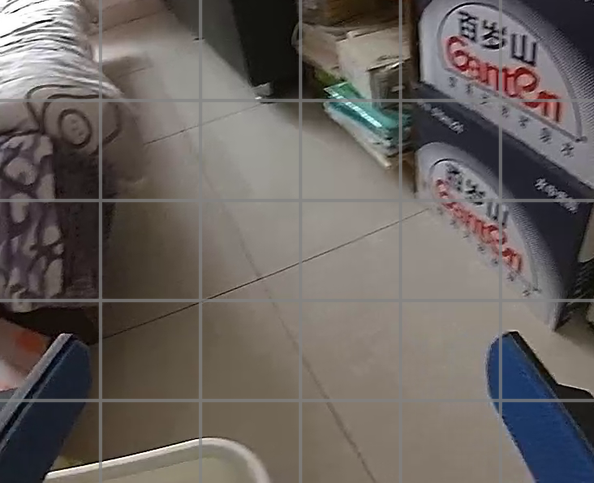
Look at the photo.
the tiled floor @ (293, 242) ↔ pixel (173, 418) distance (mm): 369
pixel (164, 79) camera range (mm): 1541
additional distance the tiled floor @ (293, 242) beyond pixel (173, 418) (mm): 228
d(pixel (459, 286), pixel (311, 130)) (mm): 564
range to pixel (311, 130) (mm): 1142
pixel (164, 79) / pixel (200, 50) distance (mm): 225
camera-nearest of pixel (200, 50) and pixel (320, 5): pixel (320, 5)
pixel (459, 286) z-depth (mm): 736
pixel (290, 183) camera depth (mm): 1000
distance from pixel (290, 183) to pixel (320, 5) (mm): 395
